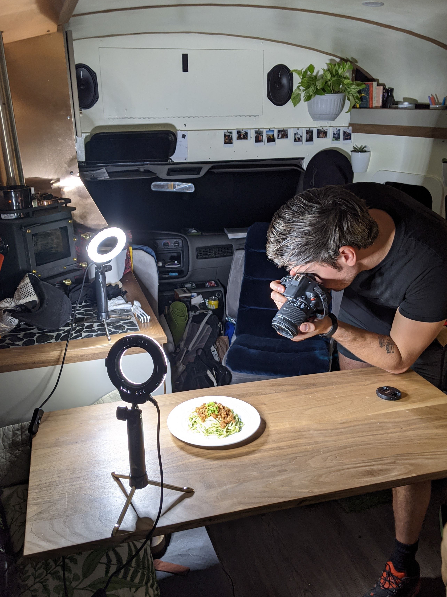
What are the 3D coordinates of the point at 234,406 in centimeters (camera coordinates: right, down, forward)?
(3, 31, 142)

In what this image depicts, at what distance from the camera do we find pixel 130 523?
1.06 m

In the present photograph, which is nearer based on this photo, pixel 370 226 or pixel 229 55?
pixel 370 226

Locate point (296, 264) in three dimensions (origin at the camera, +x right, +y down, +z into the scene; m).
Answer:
(0.23, -0.11, 1.54)

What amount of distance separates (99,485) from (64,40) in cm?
225

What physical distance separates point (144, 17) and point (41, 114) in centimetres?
72

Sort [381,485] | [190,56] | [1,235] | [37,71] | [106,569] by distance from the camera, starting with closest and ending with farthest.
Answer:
1. [381,485]
2. [106,569]
3. [1,235]
4. [37,71]
5. [190,56]

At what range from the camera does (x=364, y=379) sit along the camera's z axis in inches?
63.5

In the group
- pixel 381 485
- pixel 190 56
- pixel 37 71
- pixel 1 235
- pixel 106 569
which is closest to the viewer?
pixel 381 485

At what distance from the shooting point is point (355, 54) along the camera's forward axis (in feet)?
10.5

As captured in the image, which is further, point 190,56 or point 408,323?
point 190,56

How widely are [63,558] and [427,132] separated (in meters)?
2.88

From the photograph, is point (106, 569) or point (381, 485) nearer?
point (381, 485)

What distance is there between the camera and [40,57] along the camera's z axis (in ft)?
8.35

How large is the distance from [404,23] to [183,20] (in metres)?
1.11

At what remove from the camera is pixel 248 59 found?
3227 mm

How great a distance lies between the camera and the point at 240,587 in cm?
178

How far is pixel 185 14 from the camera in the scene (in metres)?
2.48

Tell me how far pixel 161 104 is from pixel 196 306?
1274mm

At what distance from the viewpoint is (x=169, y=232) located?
3.05 m

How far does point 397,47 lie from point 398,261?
182cm

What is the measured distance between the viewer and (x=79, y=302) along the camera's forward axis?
7.60 ft

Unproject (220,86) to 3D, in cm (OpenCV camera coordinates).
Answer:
(-2, -136, 322)
